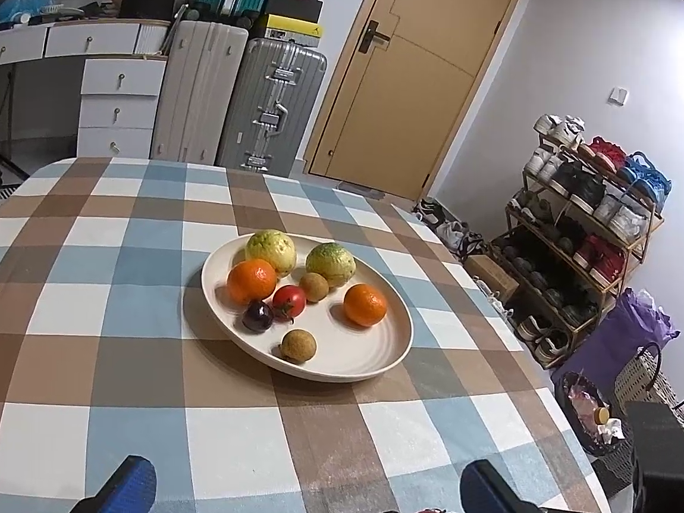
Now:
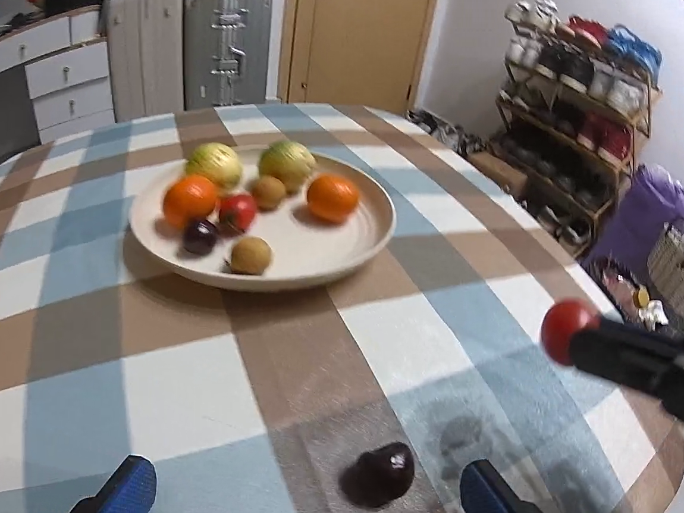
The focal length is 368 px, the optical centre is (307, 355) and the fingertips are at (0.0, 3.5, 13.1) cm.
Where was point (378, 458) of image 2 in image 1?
out of view
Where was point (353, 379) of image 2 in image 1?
[365, 461]
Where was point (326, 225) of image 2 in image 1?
[356, 327]
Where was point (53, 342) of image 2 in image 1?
[117, 375]
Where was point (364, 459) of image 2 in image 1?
out of view
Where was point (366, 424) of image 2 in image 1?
[371, 495]
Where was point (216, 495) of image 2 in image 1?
out of view
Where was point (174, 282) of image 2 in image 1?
[230, 350]
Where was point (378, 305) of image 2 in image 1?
[388, 404]
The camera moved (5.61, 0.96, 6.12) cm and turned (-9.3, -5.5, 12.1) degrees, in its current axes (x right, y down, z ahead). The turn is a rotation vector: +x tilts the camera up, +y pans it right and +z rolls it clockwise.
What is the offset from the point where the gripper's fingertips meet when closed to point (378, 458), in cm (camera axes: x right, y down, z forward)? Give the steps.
In image 1: out of view, so can't triangulate
Depth ≈ 16.8 cm
Right of the camera ≈ 3.4 cm
Down from the camera ≈ 5.0 cm
From the fingertips = (right, down, depth) − fingertips = (3.4, 5.0, 16.8) − (0.0, 3.5, 13.1) = (3.4, 1.5, 3.7) cm
If I closed now, would that point be between the fingertips? no
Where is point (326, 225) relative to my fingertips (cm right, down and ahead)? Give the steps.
In image 1: (356, 327)
Lens distortion: small
Without the rotation = (356, 327) rotated by (9.3, 5.5, -12.1) degrees = (380, 251)
Shift in x = 380 − 326 = 54 px
Pixels from centre = 380 − 307 = 73 px
Depth = (focal length × move right − pixels from centre × move ahead) / shift = (368 × 5.61 − 73 × 6.12) / 54 = (2064.48 − 446.76) / 54 = 1617.72 / 54 = 30.0 cm
Right of the camera ≈ 1.7 cm
Down from the camera ≈ -11.1 cm
From the fingertips = (right, down, depth) − fingertips = (1.7, -11.1, 30.0) − (0.0, 3.5, 13.1) = (1.7, -14.6, 16.9) cm
If I closed now, would that point be between the fingertips? no
